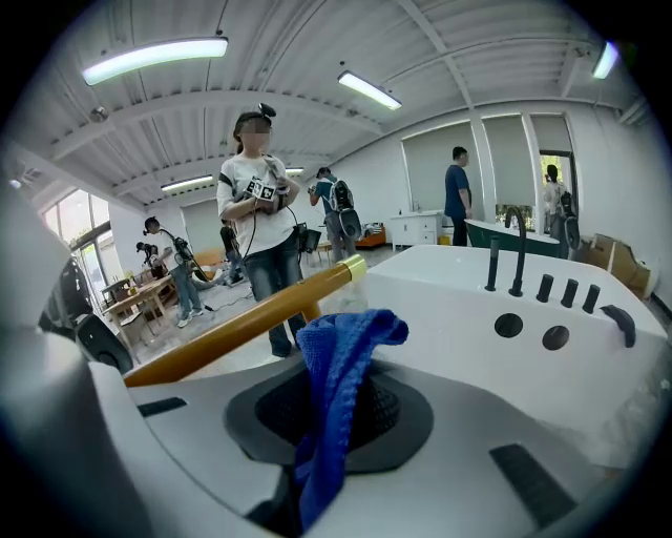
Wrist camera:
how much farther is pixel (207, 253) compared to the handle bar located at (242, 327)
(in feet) 12.0 ft
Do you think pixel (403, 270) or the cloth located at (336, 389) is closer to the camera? The cloth located at (336, 389)
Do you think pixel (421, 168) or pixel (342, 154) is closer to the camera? Pixel (421, 168)
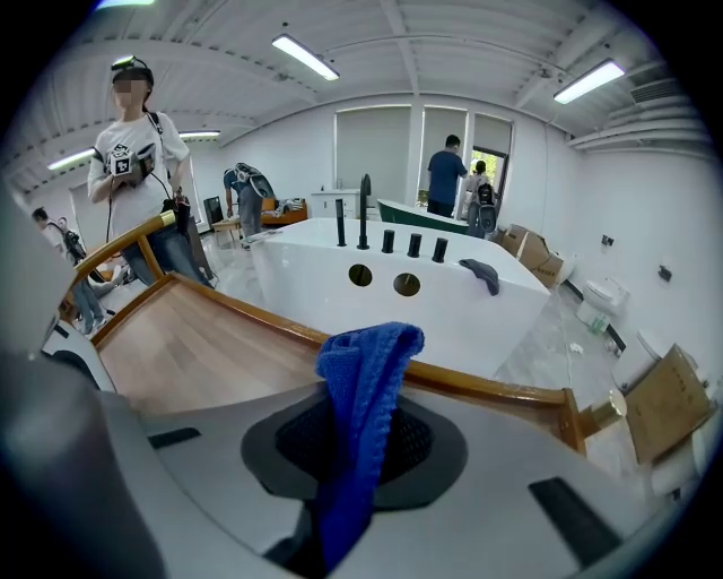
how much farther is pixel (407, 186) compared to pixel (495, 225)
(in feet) 2.6 ft
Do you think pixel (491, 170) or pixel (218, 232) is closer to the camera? Pixel (491, 170)
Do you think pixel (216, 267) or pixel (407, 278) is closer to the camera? Pixel (407, 278)
